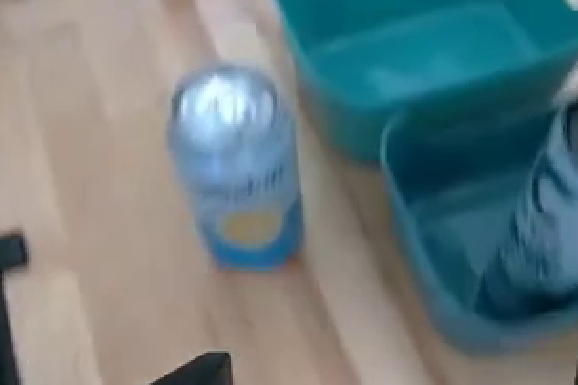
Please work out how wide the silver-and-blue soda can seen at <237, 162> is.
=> 2.4 in
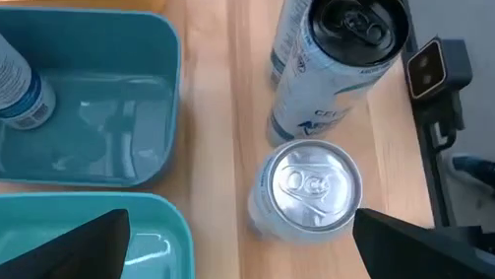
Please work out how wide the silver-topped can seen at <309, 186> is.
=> 2.3 in
